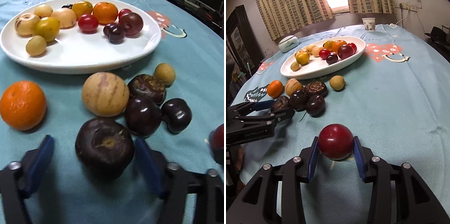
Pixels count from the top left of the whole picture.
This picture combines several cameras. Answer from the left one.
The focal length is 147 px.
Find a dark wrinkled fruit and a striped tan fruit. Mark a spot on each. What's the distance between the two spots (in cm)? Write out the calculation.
Dark wrinkled fruit: at (104, 149), depth ≈ 9.9 cm
Striped tan fruit: at (105, 94), depth ≈ 11.6 cm
Offset across the image ≈ 3.9 cm
Depth offset = 11.6 - 9.9 = 1.7 cm
Total distance = √(offset across the image² + depth offset²) = √(3.9² + 1.7²) = 4.3 cm
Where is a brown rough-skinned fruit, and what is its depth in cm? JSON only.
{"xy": [147, 88], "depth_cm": 13.3}
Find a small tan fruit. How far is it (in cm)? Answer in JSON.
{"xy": [164, 74], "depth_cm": 15.4}
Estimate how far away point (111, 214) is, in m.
0.08
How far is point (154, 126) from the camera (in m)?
0.11
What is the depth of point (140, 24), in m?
0.20
